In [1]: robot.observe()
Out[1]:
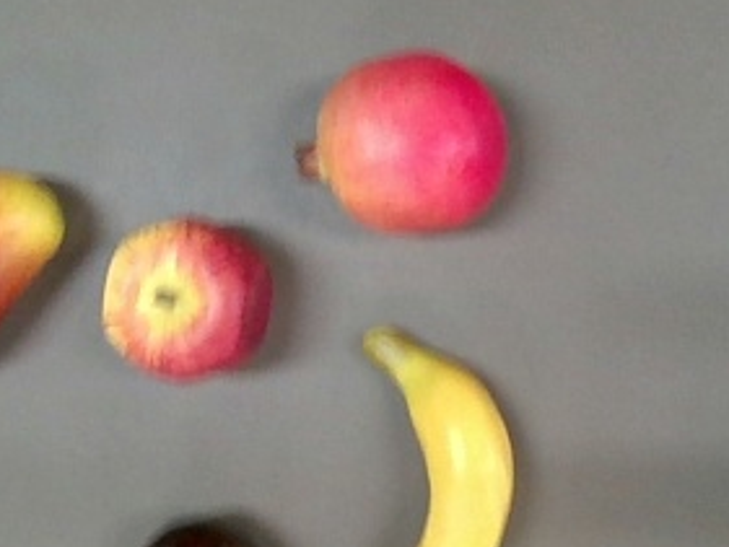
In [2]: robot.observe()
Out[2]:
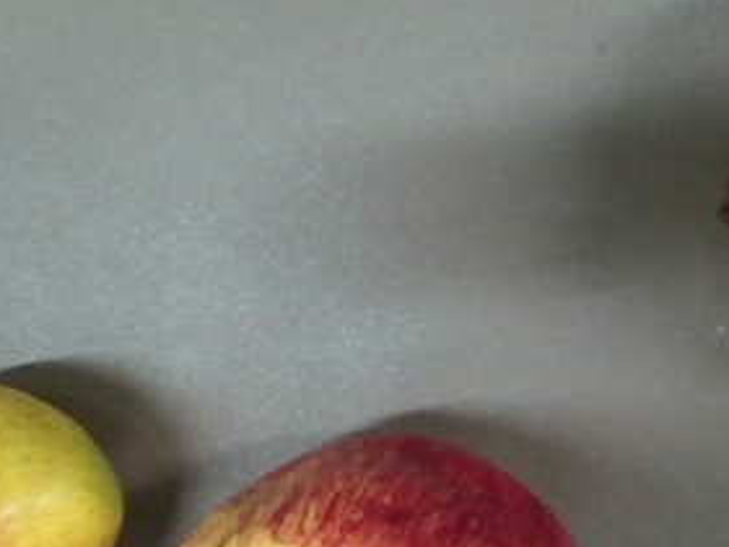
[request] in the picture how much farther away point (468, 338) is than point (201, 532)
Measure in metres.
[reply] 0.042 m behind.
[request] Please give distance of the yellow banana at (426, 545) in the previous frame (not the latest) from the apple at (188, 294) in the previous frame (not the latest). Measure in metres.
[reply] Straight line: 0.149 m.
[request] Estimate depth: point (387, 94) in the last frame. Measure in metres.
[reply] Estimated at 0.191 m.
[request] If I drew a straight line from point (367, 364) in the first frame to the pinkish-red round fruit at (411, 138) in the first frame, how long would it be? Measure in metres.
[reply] That's roughly 0.121 m.
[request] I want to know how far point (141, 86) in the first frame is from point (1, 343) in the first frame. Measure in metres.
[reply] Straight line: 0.141 m.
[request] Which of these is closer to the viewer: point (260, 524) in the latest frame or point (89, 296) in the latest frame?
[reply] Pretty sure it's point (260, 524) in the latest frame.
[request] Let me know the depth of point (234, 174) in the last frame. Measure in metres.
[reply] That's 0.196 m.
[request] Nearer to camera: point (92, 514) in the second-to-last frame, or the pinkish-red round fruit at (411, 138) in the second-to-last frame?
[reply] The pinkish-red round fruit at (411, 138) in the second-to-last frame, it seems.
